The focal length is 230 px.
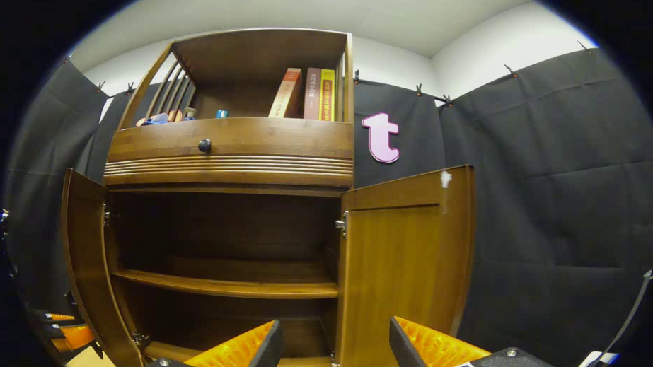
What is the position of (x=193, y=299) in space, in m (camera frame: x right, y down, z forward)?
(-0.527, 0.487, 0.658)

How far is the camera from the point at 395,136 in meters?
1.157

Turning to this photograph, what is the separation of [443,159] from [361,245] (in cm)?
106.7

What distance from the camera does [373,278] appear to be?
0.301m

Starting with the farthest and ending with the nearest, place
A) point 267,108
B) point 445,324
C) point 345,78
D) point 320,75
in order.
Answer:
1. point 267,108
2. point 320,75
3. point 345,78
4. point 445,324

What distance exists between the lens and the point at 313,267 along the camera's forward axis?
0.647m

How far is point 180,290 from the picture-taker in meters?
0.364

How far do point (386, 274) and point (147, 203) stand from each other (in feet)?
2.402

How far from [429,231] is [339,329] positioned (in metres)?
0.381

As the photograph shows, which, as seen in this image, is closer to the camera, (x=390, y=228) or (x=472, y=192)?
(x=472, y=192)

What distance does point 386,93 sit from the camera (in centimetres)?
125.2

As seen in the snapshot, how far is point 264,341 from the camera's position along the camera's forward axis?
3.82 inches

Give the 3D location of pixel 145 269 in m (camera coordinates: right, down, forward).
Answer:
(-0.513, 0.246, 0.437)

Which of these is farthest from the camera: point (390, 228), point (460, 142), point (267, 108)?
point (460, 142)

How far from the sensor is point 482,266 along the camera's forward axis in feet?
2.559

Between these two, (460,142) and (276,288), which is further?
(460,142)

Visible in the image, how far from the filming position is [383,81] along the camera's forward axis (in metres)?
1.333

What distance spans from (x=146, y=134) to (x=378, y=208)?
512 mm

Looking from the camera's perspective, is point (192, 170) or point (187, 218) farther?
point (187, 218)

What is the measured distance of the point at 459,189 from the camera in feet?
0.542

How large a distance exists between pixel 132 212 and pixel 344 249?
603 millimetres

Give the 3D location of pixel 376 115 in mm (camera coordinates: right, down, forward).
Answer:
(263, -417, 1141)

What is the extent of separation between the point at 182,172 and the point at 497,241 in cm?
112.5
